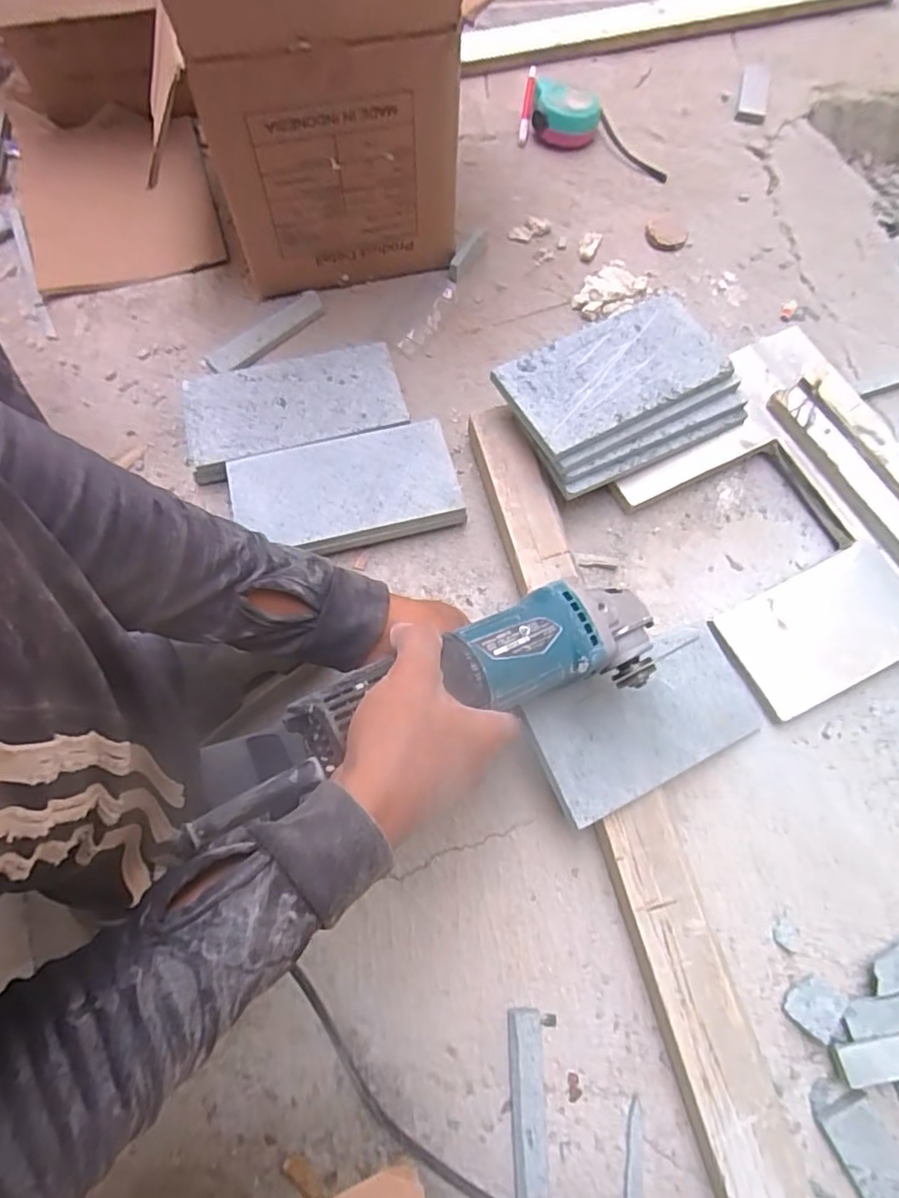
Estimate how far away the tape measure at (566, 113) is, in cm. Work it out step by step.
Edge pixels: (558, 81), (558, 150)
Real size ~ 8.3 cm
Apparent size = 150 - 81 = 69 px
Focal length ~ 610 px
Distance = focal length * real size / apparent size = 610 * 8.3 / 69 = 73.4 cm
